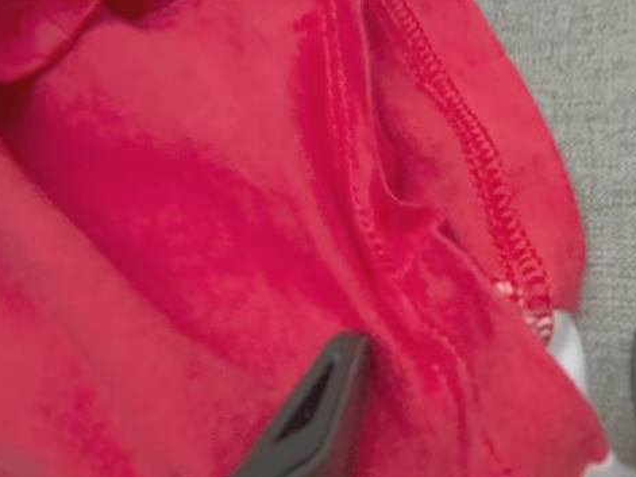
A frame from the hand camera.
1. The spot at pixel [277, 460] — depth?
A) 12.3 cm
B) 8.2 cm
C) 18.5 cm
B
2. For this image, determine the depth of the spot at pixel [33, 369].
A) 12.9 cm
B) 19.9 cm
A
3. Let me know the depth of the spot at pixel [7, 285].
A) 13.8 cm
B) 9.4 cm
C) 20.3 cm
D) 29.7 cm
A
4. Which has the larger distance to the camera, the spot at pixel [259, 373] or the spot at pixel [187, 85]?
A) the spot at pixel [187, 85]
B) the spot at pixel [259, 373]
A
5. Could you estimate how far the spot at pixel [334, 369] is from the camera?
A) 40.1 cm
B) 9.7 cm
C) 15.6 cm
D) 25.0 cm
B
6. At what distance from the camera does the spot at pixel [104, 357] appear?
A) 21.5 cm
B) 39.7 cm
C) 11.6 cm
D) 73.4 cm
C
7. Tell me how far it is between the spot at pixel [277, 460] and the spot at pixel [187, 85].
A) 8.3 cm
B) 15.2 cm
A
